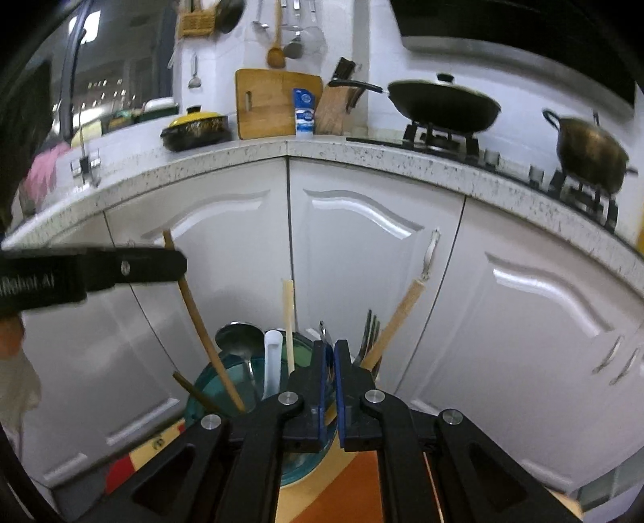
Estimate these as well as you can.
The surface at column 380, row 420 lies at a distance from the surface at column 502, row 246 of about 40.6 centimeters.
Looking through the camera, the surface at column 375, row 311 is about 62.9 centimeters away.
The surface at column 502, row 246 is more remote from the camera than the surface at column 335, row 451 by 9.9 centimeters.
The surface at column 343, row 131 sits 81.9 centimeters from the camera.
